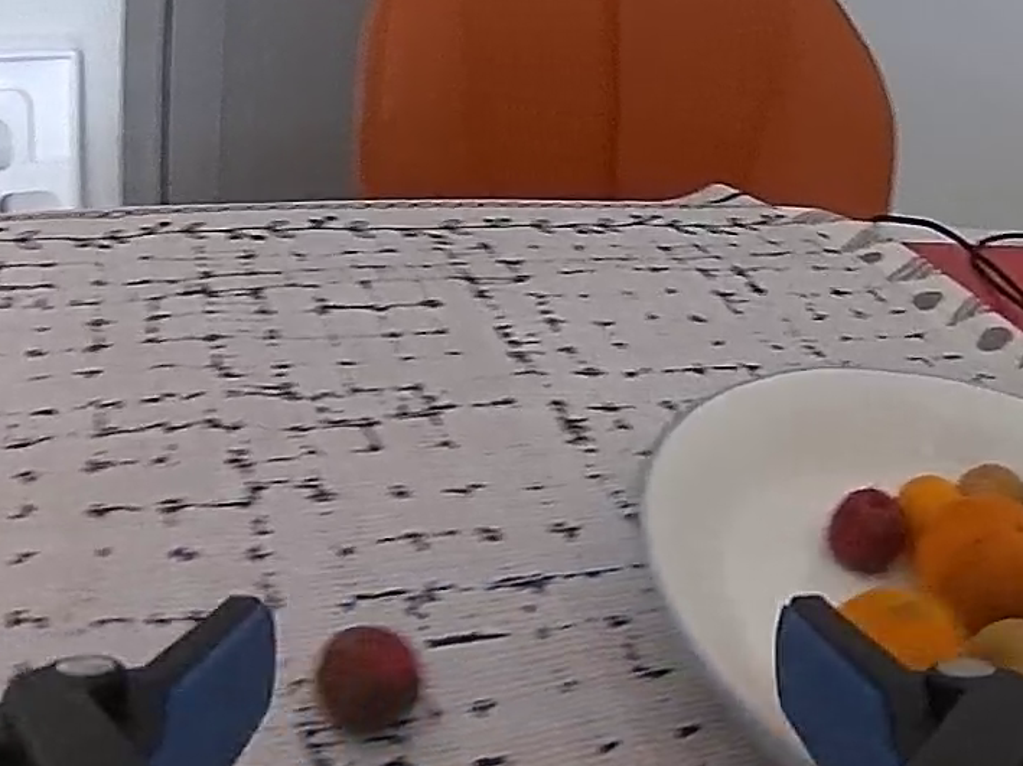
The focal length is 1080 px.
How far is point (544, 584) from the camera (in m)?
0.289
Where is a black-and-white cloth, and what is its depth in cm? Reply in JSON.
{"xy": [38, 408], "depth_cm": 32.3}
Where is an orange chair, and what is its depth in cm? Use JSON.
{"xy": [619, 45], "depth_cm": 84.1}
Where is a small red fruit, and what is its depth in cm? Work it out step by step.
Position in the image: (367, 677)
Opposite edges: (313, 681), (423, 681)
Span in pixels = 423 − 313 = 110 px
Actual span ≈ 2.5 cm
Distance from the camera = focal length × actual span / span in pixels = 1080 × 2.5 / 110 = 24.5 cm
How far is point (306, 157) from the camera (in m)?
1.710
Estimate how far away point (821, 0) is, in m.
0.870
